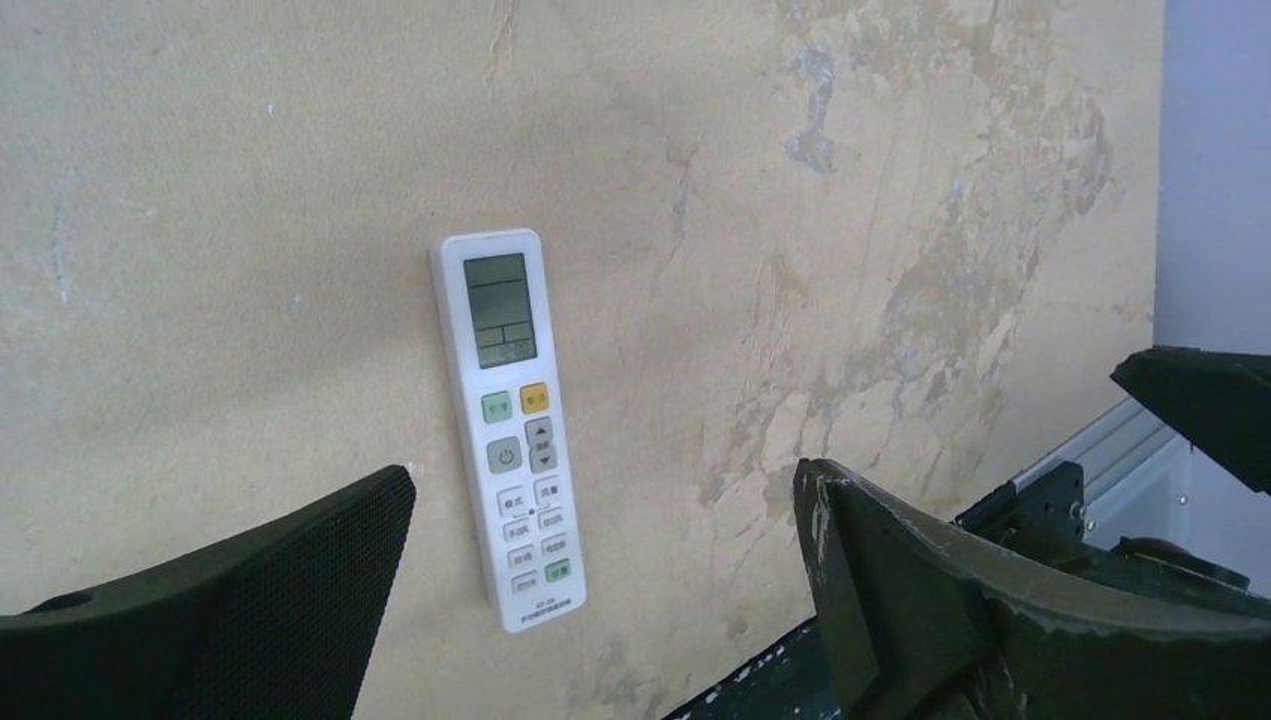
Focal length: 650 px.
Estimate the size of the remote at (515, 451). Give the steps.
Real span ~ 14.8 cm
Edges: (482, 233), (542, 621)
Span in the image = sqrt((542 - 482)**2 + (621 - 233)**2) = 393 px
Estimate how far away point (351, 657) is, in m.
0.116
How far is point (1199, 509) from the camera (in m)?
0.591
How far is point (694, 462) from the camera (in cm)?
30.0
